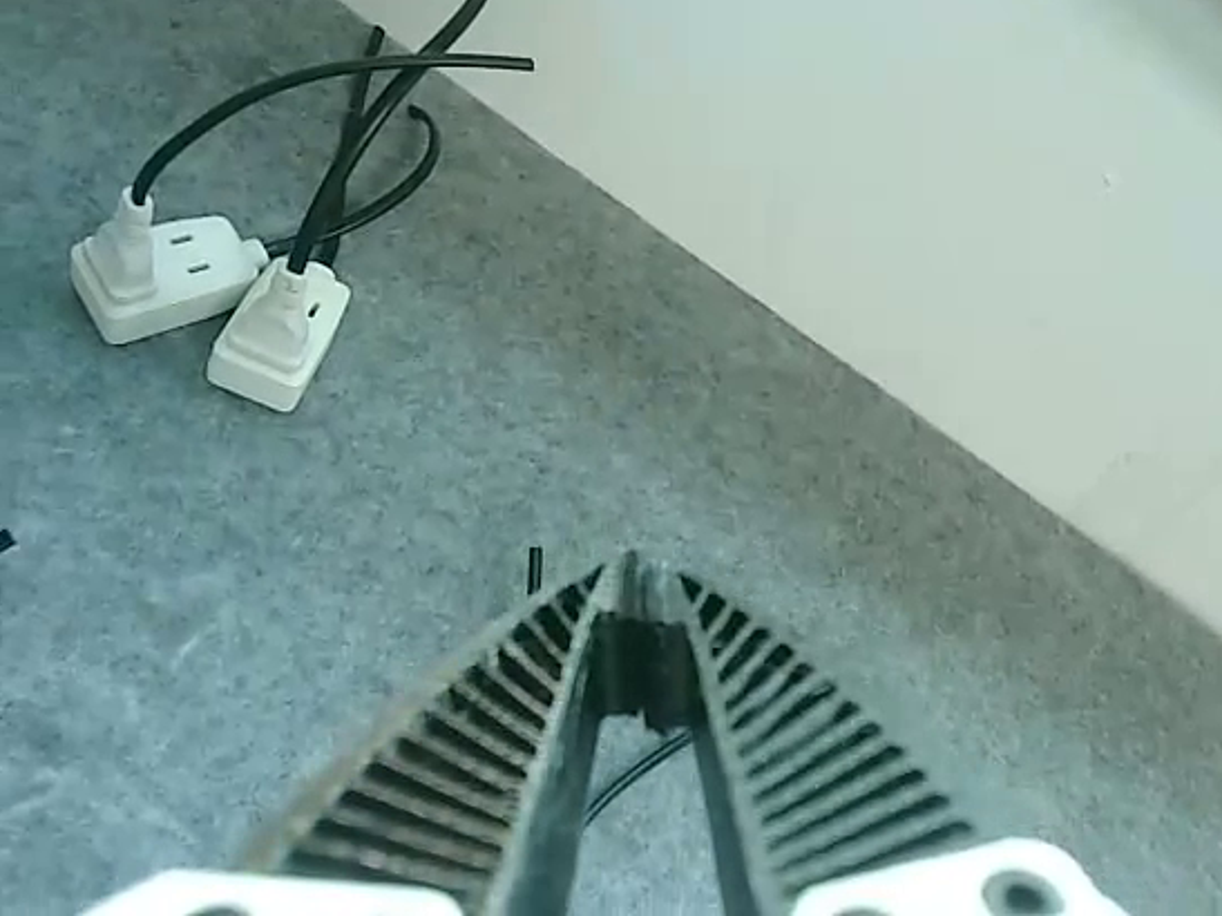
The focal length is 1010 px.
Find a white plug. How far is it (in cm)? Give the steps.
Position in the image: (150, 278)
Opposite edges: (101, 336), (206, 217)
Size in pixels = sqrt((206 - 101)**2 + (336 - 217)**2) = 159 px
Real size ~ 5.1 cm
Depth = focal length * real size / size in pixels = 1010 * 5.1 / 159 = 32.4 cm
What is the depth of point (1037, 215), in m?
0.388
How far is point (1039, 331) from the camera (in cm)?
42.3
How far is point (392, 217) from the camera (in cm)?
39.7
